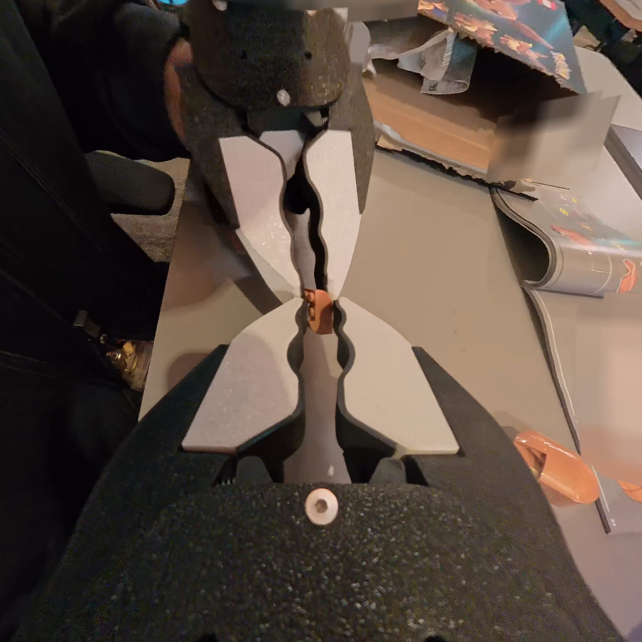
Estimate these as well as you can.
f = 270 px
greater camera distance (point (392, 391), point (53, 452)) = Point (53, 452).
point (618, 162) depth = 398mm.
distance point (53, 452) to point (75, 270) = 92mm.
